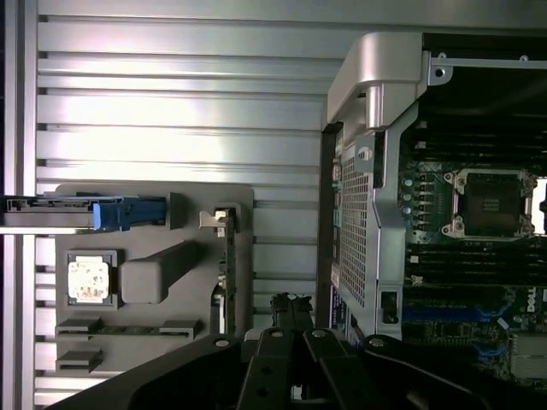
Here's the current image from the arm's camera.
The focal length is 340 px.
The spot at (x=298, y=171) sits 14.6 inches from the camera.
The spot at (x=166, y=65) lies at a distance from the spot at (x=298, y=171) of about 7.4 inches.
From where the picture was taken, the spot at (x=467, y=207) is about 13.8 inches away.
